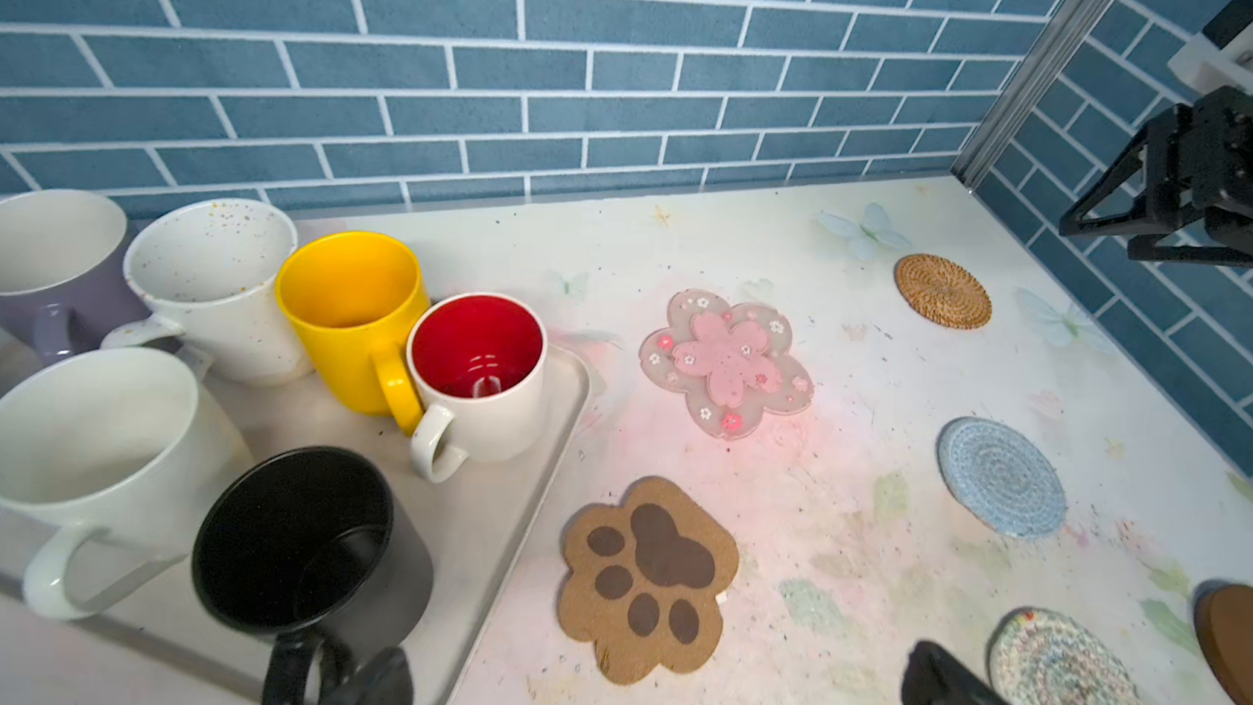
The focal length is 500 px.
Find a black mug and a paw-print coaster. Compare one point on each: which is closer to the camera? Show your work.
Black mug: pixel (313, 571), depth ≈ 30.2 cm
Paw-print coaster: pixel (651, 556), depth ≈ 34.3 cm
Depths: 30.2 < 34.3
Closer: black mug
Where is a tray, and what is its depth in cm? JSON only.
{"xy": [472, 516], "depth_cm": 33.9}
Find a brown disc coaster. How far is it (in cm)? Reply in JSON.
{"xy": [944, 292], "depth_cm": 55.8}
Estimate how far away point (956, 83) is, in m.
0.639
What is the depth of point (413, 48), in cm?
42.5
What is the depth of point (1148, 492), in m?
0.453
